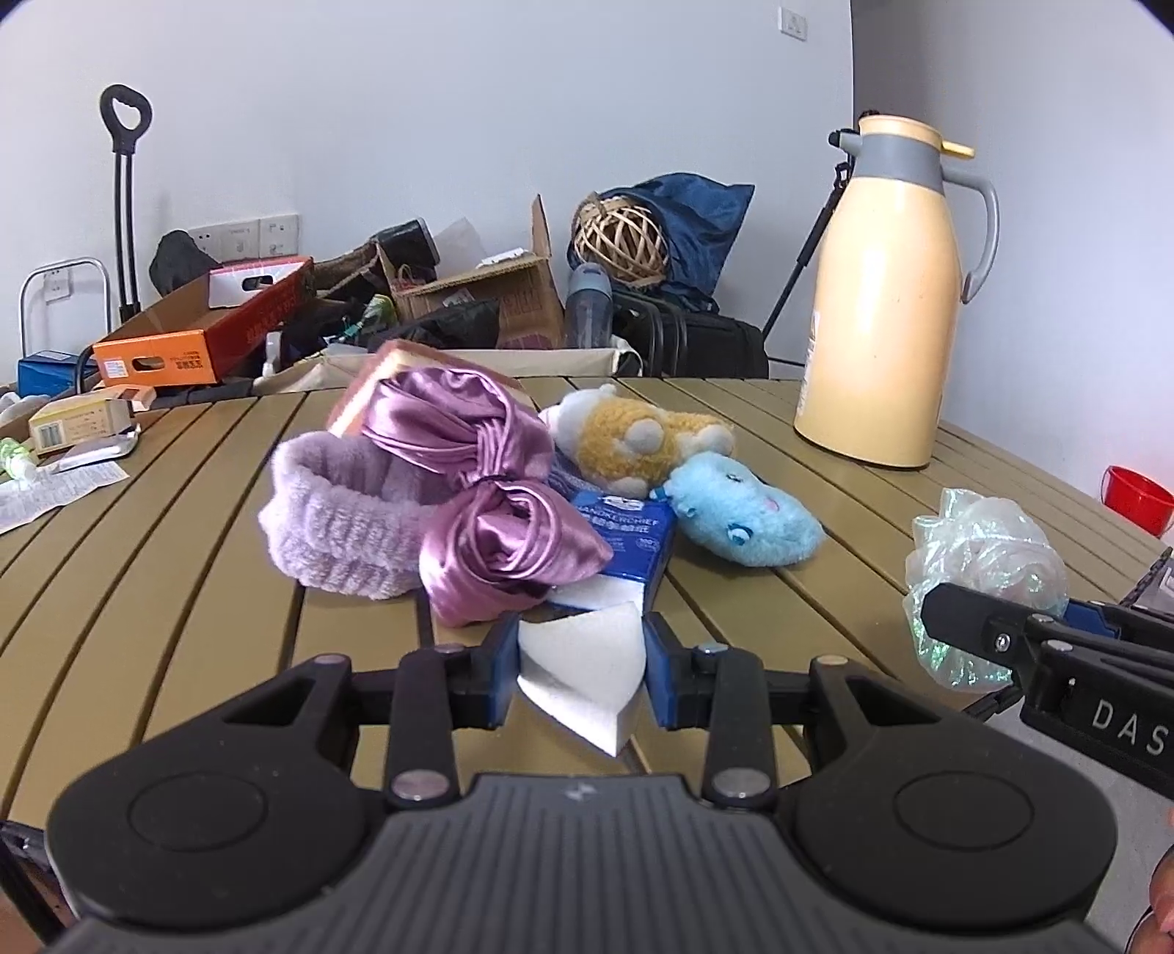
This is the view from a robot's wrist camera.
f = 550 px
When the lilac fleece headband is moved to the cream thermos jug, does it go right or left in the photo? Format: JSON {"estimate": "right"}
If the yellow-and-white plush toy at (639, 441) stays put, which way does the cream thermos jug go to reach it, right or left? Format: JSON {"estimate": "left"}
If the robot picked up the lilac fleece headband, would it need to carry it left or right to reach the light blue plush toy at (742, 518)? Format: JSON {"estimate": "right"}
The cream thermos jug doesn't move. Which way, right or left, does the purple satin scrunchie need to travel in the image to reach it? Format: JSON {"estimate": "right"}
